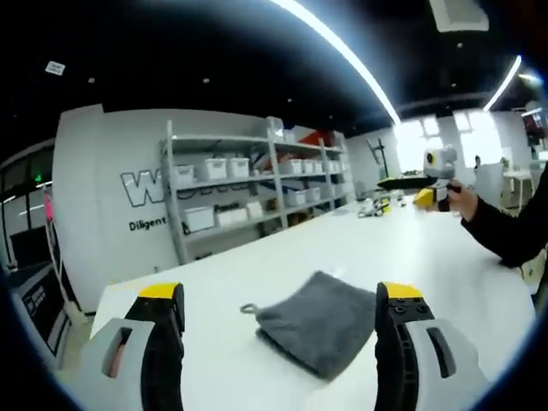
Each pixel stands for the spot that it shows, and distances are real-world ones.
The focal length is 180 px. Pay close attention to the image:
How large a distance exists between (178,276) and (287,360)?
0.591 m

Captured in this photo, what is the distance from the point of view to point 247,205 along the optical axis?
276.0cm

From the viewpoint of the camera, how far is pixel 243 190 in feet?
10.429

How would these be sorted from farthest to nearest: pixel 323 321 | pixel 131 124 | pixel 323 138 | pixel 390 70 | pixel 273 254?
pixel 323 138
pixel 390 70
pixel 131 124
pixel 273 254
pixel 323 321

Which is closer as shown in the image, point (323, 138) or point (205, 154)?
point (205, 154)

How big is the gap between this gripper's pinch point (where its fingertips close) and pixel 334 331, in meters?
0.181

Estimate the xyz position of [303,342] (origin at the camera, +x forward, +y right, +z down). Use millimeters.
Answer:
(204, 38, 198)

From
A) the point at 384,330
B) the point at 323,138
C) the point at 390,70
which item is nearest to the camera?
the point at 384,330

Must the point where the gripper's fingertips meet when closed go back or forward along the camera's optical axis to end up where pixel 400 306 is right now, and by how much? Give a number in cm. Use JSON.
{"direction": "back", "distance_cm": 5.1}

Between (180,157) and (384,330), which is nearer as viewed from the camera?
(384,330)

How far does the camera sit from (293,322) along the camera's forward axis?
0.248 meters

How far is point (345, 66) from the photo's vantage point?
2233 millimetres

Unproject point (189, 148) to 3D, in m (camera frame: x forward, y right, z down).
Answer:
(2.248, -1.221, -0.787)

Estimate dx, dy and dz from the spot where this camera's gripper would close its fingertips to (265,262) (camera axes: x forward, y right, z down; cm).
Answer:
(56.6, -4.2, 17.5)

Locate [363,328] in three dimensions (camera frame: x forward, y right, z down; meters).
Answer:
(0.210, 0.133, 0.190)

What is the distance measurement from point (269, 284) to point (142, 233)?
2.321 metres

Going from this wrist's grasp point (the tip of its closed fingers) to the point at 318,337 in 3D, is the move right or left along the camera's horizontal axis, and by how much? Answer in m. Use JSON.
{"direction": "right", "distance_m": 0.063}

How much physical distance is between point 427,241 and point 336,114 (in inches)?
175.56

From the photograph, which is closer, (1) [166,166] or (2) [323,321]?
(2) [323,321]

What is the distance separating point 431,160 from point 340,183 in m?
4.489

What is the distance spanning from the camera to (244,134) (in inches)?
130.80

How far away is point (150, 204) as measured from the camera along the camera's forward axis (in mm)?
2079

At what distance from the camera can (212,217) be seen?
7.592ft

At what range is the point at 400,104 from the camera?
142.81 inches

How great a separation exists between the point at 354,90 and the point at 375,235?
11.912ft

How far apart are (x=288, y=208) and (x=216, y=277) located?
256.6 centimetres

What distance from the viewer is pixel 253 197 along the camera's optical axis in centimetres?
302.8
